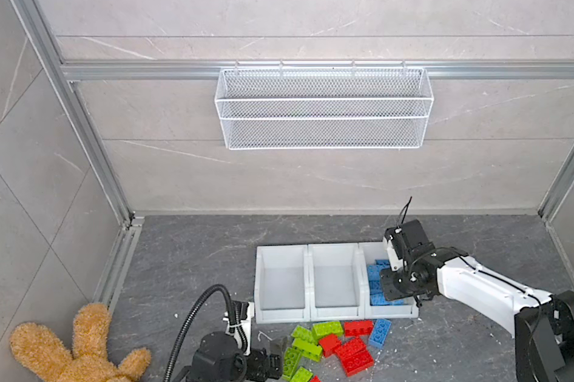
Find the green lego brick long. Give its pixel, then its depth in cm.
(310, 350), 94.3 cm
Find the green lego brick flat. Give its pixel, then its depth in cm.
(299, 333), 98.9 cm
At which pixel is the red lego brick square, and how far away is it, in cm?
(329, 344), 95.2 cm
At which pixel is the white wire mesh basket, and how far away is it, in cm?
(321, 119), 100.8 cm
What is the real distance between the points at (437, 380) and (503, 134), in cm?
61.2
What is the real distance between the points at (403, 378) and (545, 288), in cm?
44.4
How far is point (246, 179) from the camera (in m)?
1.185
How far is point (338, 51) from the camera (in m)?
0.918
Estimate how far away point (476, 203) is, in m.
1.252
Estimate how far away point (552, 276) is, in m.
1.099
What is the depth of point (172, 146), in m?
1.097
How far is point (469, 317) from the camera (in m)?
1.028
